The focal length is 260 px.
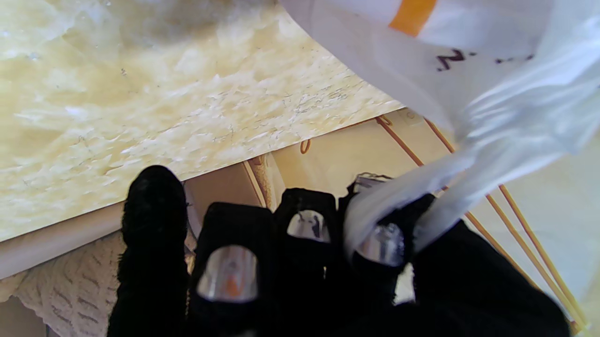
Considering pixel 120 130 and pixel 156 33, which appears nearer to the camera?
pixel 156 33

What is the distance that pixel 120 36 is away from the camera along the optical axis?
0.16 metres

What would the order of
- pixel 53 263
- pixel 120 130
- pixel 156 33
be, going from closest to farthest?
pixel 156 33, pixel 120 130, pixel 53 263

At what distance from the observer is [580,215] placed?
40.3 cm

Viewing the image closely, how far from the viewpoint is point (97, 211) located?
0.34 metres

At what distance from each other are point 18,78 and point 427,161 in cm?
51.2

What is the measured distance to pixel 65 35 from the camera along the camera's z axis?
14.4cm

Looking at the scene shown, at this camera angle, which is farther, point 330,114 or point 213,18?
point 330,114

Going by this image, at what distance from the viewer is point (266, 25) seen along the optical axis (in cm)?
19.3

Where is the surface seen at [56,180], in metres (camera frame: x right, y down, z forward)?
(-0.234, 0.014, 0.255)

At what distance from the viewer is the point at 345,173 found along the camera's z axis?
40.6cm

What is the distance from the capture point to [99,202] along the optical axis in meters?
0.33

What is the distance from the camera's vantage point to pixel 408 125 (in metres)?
0.49

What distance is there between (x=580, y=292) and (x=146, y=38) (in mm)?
612

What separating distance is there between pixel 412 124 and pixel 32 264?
60.3cm

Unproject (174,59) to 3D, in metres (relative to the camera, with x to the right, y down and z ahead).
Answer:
(-0.084, -0.079, 0.187)

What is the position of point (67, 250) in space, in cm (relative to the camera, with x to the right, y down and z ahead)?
(-27.3, 10.3, 31.3)

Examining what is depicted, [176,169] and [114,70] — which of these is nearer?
[114,70]

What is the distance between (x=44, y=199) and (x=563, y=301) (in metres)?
0.68

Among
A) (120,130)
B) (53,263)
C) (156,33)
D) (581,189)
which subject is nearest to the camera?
(156,33)

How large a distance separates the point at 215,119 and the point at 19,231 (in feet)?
0.95

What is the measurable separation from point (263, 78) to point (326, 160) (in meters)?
0.20

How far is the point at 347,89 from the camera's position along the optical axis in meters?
0.32
